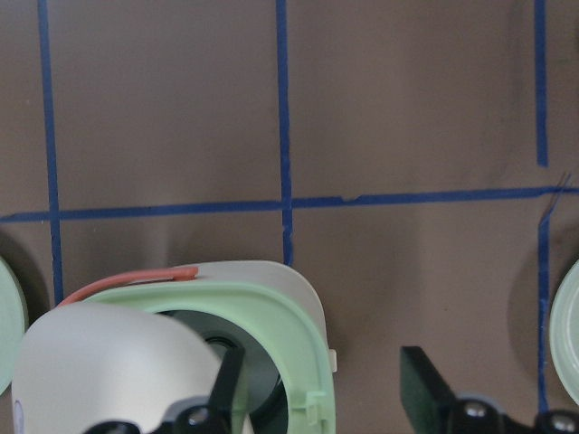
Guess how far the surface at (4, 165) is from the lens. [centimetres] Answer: It's 43.1 cm away.
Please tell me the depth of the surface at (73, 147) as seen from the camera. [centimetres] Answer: About 42.6 cm.
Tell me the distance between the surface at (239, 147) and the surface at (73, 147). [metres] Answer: Roughly 0.171 m.
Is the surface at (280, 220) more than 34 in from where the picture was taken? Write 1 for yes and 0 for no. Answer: 0
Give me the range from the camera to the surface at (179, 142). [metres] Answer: It's 0.418 m away.
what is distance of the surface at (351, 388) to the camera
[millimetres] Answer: Roughly 417 mm.
